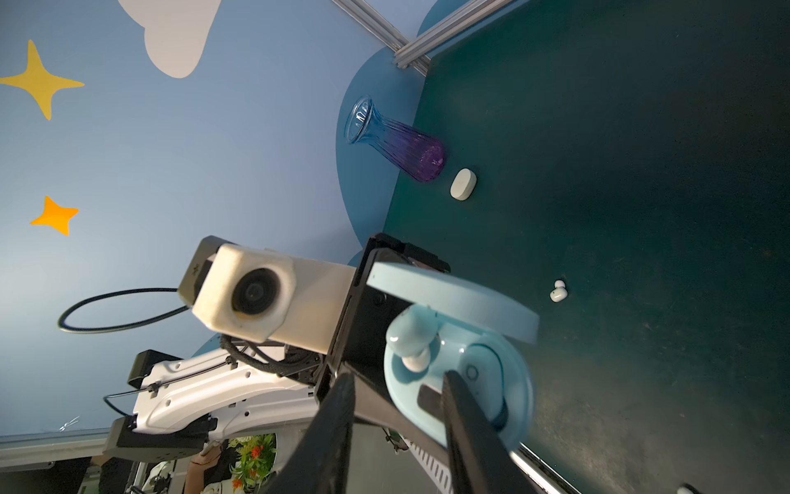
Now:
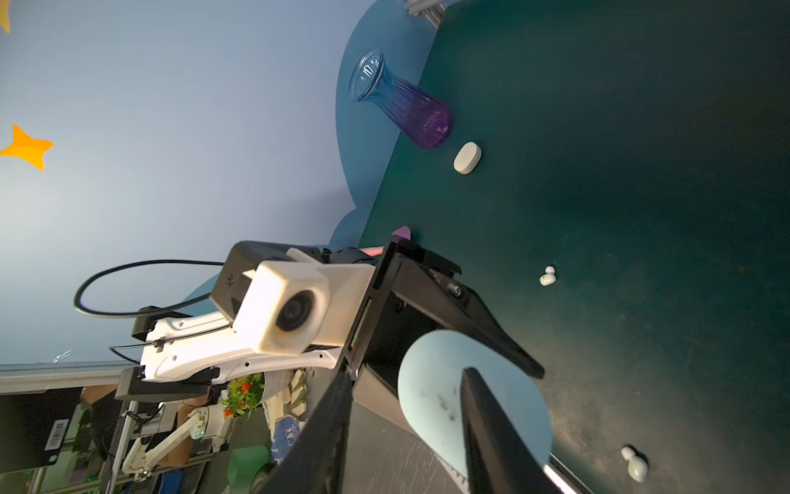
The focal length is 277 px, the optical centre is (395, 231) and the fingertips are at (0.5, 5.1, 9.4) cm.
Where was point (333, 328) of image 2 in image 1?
[310, 329]
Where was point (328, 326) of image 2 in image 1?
[302, 322]
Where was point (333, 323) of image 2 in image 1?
[309, 321]
